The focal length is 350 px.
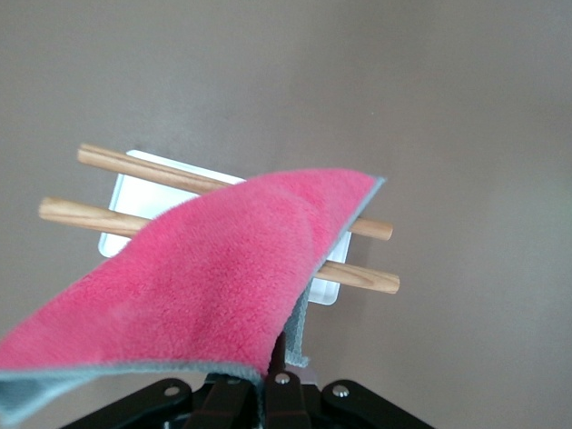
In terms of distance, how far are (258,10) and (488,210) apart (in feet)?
1.14

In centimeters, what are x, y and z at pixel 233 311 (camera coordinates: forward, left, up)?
(14.1, 2.1, -3.9)

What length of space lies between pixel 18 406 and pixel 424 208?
37.8cm

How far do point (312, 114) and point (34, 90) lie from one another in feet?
0.89

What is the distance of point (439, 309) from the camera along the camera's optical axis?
39.3 centimetres

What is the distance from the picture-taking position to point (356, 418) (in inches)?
3.80

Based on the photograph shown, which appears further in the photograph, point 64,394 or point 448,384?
point 448,384

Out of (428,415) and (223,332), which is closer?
(223,332)

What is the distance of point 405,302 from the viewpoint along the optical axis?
0.39 m

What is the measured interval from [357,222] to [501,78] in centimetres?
31.1

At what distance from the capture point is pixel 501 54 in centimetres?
43.2

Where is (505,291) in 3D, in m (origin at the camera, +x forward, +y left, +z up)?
(0.411, -0.260, -0.091)

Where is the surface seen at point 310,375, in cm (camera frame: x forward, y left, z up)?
(34.5, -2.4, -16.0)

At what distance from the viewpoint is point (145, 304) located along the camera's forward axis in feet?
0.48

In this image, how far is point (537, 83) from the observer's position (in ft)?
1.44

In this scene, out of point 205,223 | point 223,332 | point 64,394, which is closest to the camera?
point 223,332

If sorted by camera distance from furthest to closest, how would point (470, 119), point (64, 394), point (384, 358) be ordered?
point (470, 119) → point (384, 358) → point (64, 394)

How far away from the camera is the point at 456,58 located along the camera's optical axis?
41.9cm

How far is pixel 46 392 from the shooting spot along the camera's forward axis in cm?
14.0

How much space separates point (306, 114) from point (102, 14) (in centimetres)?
22.5

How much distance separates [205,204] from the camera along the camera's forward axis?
0.611 feet

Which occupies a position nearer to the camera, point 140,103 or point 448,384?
point 140,103

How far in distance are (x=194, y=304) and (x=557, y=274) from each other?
0.47 metres
